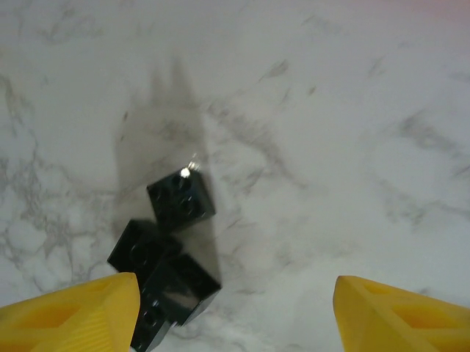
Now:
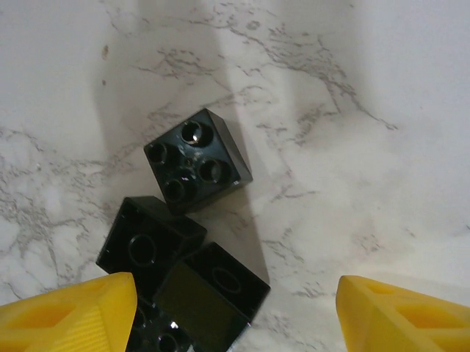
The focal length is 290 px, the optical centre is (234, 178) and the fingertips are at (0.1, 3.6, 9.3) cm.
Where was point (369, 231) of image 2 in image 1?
[285, 252]
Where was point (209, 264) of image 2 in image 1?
[182, 266]
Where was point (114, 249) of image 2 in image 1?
[119, 254]
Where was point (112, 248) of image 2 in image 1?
[119, 252]
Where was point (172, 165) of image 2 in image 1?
[164, 200]
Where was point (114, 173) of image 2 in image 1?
[123, 201]
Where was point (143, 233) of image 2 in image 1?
[140, 244]
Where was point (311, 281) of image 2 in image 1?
[248, 283]
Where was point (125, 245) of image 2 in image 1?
[128, 251]
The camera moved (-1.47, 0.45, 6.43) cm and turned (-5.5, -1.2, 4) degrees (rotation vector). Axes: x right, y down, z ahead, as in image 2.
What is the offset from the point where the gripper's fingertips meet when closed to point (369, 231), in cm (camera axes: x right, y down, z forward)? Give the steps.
Match in image 1: (285, 252)
Lens distortion: small
Without the rotation = (285, 252) rotated by (5.5, 1.2, -4) degrees = (294, 219)
Parallax in x = 294 - 369 = -75 px
Pixels from centre = 294 - 234 = 60 px
Depth = (focal length * move right - pixels from centre * move ahead) / parallax = (290 * (-1.47) - 60 * 6.43) / (-75) = (-426.3 - 385.8) / (-75) = -812.1 / (-75) = 10.8 cm
Right of the camera = (x - centre x) * depth / focal length = (369 - 234) * 10.8 / 290 = 5.0 cm
Down from the camera = (y - centre y) * depth / focal length = (231 - 178) * 10.8 / 290 = 2.0 cm
From the fingertips = (right, down, depth) - fingertips = (5.0, 2.0, 10.8) - (0.1, 3.6, 9.3) = (4.9, -1.6, 1.5) cm
If I closed now, would that point be between the fingertips? no
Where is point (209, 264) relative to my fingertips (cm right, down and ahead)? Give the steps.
Match in image 1: (182, 266)
Lens distortion: small
Without the rotation = (182, 266) rotated by (5.5, 1.2, -4) degrees = (195, 239)
Parallax in y = 239 - 264 = -25 px
Pixels from centre = 239 - 178 = 61 px
Depth = (focal length * move down - pixels from centre * move ahead) / parallax = (290 * 0.45 - 61 * 6.43) / (-25) = (130.5 - 392.23) / (-25) = -261.73 / (-25) = 10.5 cm
Right of the camera = (x - centre x) * depth / focal length = (209 - 234) * 10.5 / 290 = -0.9 cm
Down from the camera = (y - centre y) * depth / focal length = (264 - 178) * 10.5 / 290 = 3.1 cm
From the fingertips = (right, down, depth) - fingertips = (-0.9, 3.1, 10.5) - (0.1, 3.6, 9.3) = (-1.0, -0.5, 1.2) cm
If I closed now, would that point be between the fingertips? maybe
